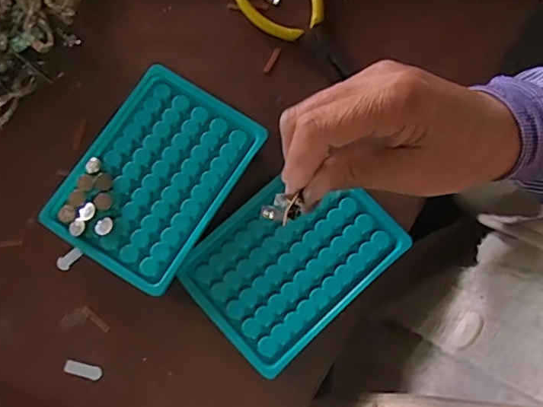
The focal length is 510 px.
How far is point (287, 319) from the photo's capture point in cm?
33.7

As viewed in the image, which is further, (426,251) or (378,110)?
(426,251)

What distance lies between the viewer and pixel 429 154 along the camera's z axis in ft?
0.843

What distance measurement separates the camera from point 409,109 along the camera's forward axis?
0.787ft

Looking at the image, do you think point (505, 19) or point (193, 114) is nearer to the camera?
point (193, 114)

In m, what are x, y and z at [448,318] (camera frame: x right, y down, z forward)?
(0.122, 0.079, 0.355)

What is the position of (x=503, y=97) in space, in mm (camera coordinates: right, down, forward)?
(125, -57, 278)

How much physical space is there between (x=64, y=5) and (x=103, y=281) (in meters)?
0.209

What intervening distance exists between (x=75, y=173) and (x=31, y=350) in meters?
0.119

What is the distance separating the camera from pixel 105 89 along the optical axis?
381mm

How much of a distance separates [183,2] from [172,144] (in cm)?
12.5

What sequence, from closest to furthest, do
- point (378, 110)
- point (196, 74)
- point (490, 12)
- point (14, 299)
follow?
1. point (378, 110)
2. point (14, 299)
3. point (196, 74)
4. point (490, 12)

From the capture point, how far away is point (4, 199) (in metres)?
0.359

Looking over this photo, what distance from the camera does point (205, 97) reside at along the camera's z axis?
353 millimetres

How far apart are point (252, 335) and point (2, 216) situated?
19.3 cm

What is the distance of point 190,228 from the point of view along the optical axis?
0.338 m

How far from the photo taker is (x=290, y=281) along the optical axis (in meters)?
0.343

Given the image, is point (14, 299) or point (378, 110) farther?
point (14, 299)

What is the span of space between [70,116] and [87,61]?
0.047 m

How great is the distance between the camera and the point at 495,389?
27.6 centimetres

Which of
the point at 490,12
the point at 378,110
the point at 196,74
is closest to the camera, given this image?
the point at 378,110

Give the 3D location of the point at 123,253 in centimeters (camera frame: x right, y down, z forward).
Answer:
(-9.5, 3.2, 32.9)

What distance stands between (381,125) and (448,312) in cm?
17.6
